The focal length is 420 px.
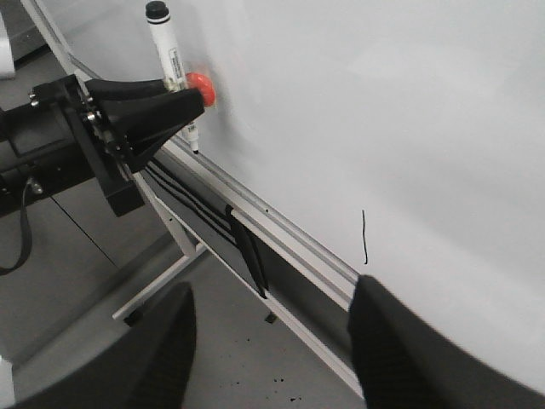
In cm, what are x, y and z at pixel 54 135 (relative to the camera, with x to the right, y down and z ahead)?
(-13.8, -3.7, 26.2)

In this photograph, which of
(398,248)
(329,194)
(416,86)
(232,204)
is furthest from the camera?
(232,204)

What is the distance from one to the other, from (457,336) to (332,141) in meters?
0.175

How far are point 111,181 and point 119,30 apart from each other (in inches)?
10.15

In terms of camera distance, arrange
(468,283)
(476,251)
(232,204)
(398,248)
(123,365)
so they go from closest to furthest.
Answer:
(123,365) < (476,251) < (468,283) < (398,248) < (232,204)

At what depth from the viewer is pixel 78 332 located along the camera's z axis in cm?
130.9

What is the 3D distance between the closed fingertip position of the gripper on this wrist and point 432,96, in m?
0.125

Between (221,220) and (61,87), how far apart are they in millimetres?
386

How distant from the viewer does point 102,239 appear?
4.009ft

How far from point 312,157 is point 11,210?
0.665 ft

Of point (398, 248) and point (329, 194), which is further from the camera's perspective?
point (329, 194)

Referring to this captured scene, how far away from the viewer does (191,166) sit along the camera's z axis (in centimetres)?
57.1

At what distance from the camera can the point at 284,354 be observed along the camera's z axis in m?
1.201

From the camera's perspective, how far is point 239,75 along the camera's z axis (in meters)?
0.304

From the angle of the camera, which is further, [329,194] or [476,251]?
[329,194]

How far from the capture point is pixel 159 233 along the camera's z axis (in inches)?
54.16

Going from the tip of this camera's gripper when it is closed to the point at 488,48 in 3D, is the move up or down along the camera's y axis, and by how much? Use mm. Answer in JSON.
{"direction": "up", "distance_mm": 87}

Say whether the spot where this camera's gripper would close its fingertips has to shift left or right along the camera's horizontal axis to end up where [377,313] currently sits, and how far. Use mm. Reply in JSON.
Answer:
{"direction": "right", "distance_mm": 21}

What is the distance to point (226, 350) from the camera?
123.6 cm

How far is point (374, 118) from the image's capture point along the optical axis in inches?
8.88

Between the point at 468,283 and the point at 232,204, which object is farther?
the point at 232,204

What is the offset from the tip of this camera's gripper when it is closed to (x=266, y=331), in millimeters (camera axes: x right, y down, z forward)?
(-30, 374, 1136)

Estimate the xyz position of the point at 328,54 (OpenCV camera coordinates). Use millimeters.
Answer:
(28, -75, 221)

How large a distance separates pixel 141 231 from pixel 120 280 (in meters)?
0.197

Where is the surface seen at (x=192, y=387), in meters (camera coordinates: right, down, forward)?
(-0.235, 0.541, 1.187)

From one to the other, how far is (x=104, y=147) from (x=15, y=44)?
0.672m

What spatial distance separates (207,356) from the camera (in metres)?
1.234
